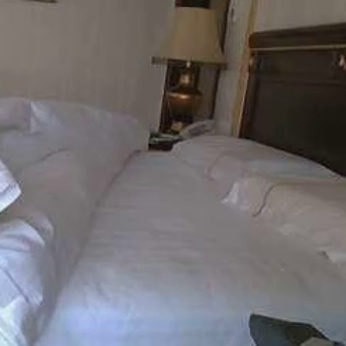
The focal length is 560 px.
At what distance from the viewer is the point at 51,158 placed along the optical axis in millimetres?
1288

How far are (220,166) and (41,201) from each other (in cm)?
118.7

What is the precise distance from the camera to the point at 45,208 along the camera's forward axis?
0.970 m

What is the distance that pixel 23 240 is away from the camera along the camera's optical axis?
81.8cm

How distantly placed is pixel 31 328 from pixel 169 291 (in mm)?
282

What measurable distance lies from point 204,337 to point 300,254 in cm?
38.0

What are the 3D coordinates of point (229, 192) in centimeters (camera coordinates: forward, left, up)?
(190.3, -18.1, -6.8)

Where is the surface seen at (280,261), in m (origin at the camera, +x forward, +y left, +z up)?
(1.196, -0.219, -0.187)

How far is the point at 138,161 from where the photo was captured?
2330 mm

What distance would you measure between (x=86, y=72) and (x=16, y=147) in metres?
3.218

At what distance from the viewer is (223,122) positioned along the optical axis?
322.5 cm

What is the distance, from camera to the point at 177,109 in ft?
10.690

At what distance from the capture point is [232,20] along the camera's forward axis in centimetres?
324.6

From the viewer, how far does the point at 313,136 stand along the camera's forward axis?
2.279 m

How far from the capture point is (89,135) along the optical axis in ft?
5.166

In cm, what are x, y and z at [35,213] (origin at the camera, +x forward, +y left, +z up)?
(92.6, 23.4, -7.0)

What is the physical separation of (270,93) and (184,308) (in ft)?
6.057
